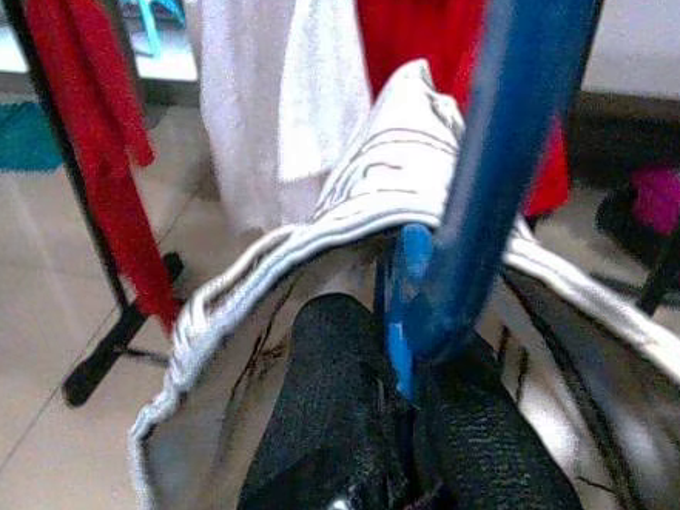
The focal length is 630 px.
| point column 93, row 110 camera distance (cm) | 64.4 |
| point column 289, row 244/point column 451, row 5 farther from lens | point column 451, row 5 |
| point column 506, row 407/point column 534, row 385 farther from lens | point column 534, row 385 |
